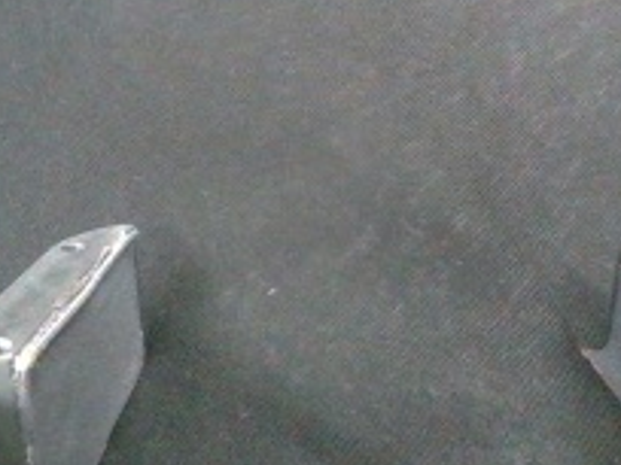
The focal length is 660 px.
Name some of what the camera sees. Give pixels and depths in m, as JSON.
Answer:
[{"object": "fabric", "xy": [354, 162], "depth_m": 0.140}]

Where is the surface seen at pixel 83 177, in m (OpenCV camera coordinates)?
(-0.048, -0.012, 0.139)

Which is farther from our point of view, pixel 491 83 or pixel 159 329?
pixel 491 83

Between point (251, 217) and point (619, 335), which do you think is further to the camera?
point (251, 217)

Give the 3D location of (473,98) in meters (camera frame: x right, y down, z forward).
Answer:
(0.038, -0.031, 0.154)

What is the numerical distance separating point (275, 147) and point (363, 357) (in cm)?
5.5

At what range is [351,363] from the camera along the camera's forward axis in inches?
4.25

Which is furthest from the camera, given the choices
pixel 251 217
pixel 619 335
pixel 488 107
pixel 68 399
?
pixel 488 107

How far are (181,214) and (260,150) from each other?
0.077 ft

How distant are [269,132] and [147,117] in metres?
0.029

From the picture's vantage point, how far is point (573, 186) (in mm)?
136

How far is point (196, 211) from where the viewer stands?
133 millimetres

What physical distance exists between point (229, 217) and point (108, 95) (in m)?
0.050

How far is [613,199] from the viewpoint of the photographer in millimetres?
134

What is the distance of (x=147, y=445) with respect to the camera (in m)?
0.098

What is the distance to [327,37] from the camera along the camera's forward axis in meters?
0.167

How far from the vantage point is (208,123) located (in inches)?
5.91

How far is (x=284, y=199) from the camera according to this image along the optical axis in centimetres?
13.4
